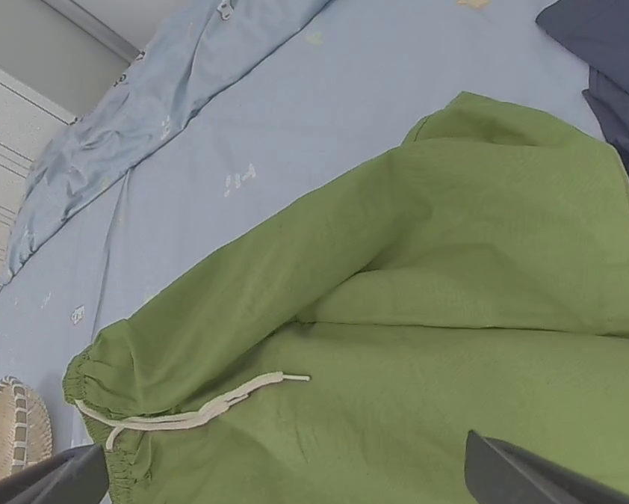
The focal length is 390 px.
pixel (140, 198) distance to camera ... 615 mm
camera-to-pixel (196, 229) distance ... 471 mm
depth at pixel (119, 389) ... 318 mm
pixel (59, 77) z-depth ... 1149 mm
camera distance difference pixel (390, 315) vs pixel (453, 369) ... 40 mm
pixel (546, 478) depth value ... 66 mm
d(pixel (140, 198), pixel (196, 229)) ... 216 mm
